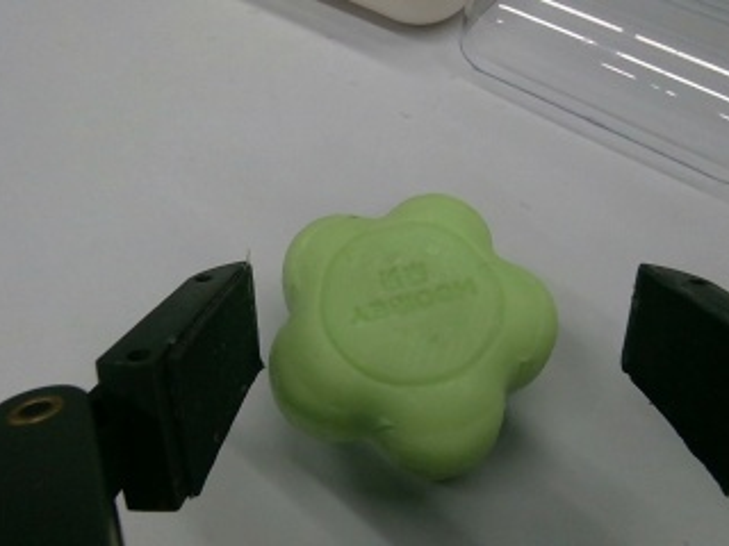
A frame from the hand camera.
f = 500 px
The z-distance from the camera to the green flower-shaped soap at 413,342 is 4.1 inches.
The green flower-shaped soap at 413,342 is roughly 2.4 inches across.
